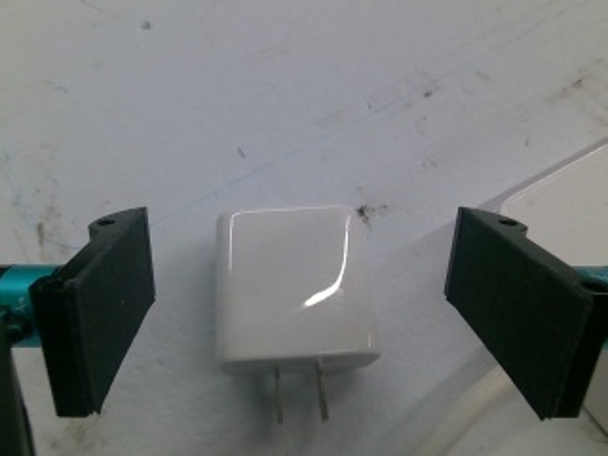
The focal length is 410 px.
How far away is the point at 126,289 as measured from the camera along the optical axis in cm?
8.7

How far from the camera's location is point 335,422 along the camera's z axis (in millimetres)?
132

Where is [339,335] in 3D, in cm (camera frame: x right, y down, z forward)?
(0.9, 3.0, 11.6)

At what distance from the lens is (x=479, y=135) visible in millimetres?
193

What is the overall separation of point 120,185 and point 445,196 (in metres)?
0.14

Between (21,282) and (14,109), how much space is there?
0.15 m

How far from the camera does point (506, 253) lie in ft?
0.29

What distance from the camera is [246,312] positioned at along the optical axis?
0.385ft

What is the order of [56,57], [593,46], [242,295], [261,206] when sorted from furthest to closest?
[593,46] → [56,57] → [261,206] → [242,295]

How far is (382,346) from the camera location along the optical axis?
5.68 inches

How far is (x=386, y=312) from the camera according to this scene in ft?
0.49

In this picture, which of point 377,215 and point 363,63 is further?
point 363,63

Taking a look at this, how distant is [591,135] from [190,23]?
203 millimetres

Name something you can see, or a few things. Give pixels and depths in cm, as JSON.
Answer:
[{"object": "white charger plug", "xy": [295, 285], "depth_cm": 12.2}]

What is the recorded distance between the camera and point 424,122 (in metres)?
0.19

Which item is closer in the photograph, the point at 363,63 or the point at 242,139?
the point at 242,139

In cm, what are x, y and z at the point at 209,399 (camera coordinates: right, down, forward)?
(-3.1, 5.6, 13.1)
